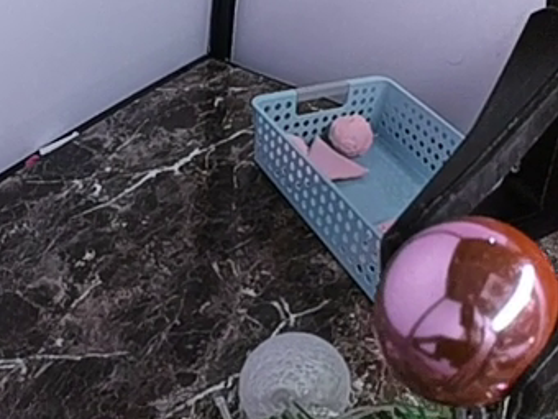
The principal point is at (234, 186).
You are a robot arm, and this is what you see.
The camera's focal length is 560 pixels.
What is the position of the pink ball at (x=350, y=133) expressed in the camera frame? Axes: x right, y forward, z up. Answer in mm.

(144, 700, 66)

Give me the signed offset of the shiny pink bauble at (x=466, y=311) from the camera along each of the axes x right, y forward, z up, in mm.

(40, 91, -22)

